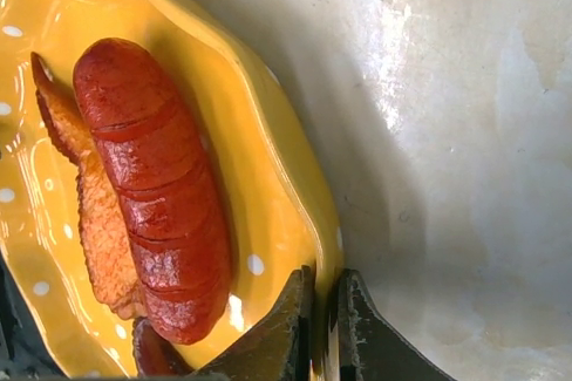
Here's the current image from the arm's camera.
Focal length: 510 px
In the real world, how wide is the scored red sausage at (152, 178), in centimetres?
2.8 cm

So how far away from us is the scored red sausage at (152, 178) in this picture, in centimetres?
14.0 cm

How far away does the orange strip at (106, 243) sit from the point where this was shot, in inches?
6.8 in

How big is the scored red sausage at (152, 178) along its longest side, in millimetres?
90 mm

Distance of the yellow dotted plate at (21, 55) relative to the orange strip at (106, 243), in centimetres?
8.5 cm

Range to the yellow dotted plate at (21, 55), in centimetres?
19.3 cm

